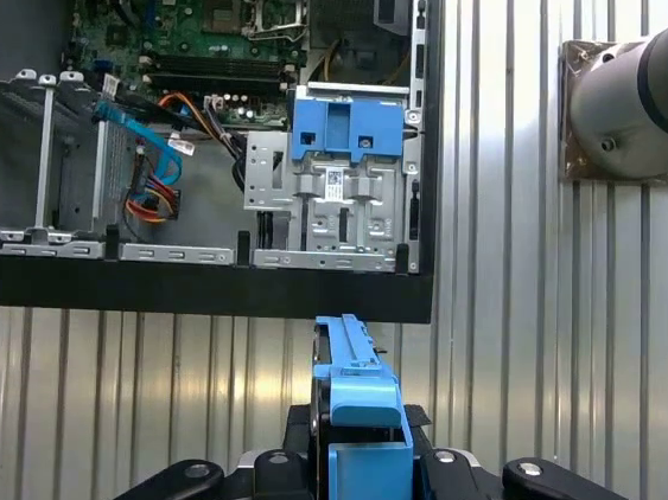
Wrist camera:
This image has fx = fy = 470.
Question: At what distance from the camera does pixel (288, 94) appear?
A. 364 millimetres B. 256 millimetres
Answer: A.

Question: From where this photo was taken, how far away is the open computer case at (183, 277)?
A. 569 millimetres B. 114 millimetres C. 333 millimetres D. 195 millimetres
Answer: C.

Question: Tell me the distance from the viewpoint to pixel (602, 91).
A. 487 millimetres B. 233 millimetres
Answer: A.

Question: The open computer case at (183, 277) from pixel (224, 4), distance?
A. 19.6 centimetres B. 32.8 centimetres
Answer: B.

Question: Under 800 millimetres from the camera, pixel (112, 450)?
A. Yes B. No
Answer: A.

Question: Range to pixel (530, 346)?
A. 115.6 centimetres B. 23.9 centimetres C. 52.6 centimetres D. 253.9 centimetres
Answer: C.

